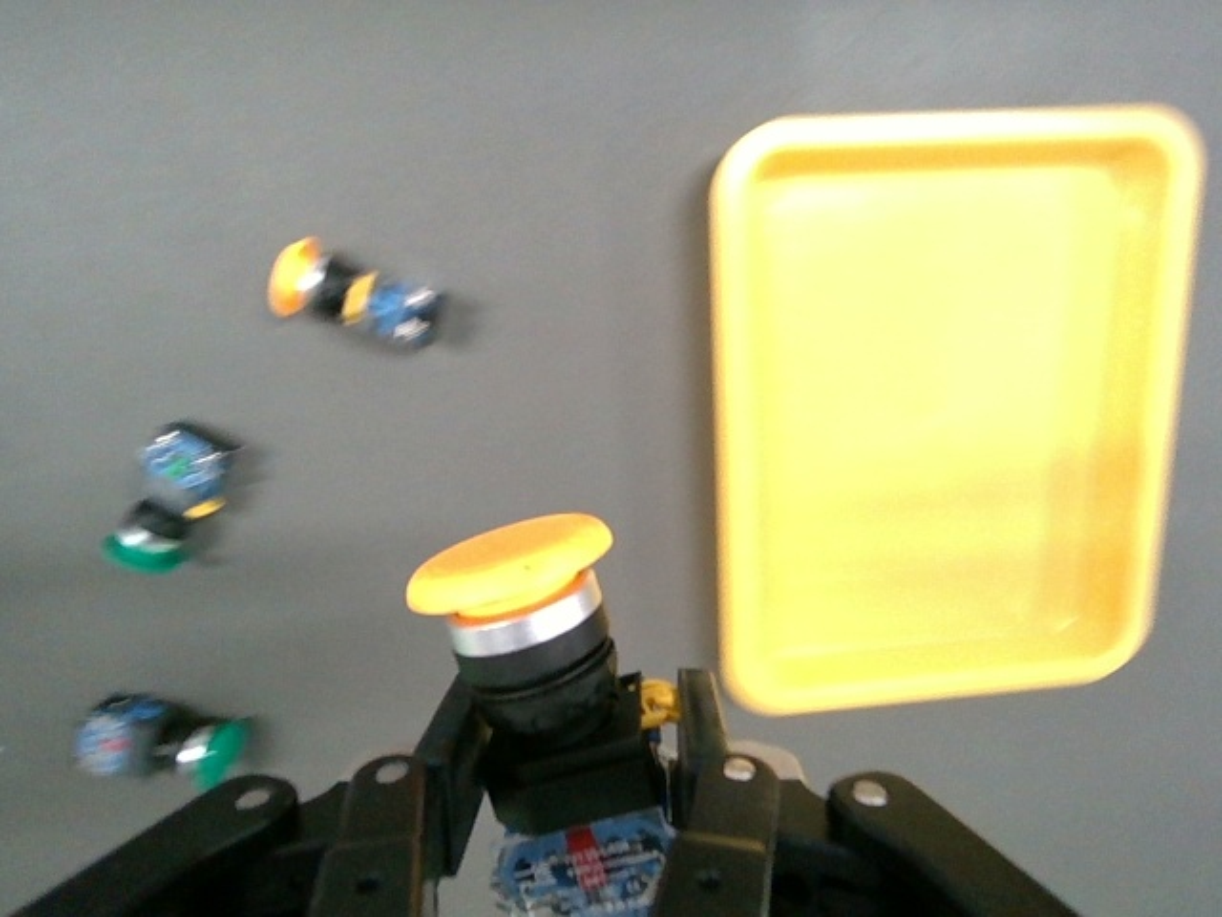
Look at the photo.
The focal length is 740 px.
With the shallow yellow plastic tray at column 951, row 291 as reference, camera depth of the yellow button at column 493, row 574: closer.
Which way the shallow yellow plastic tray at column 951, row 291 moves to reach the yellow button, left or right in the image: left.
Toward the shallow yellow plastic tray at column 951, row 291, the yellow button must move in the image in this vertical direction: up.
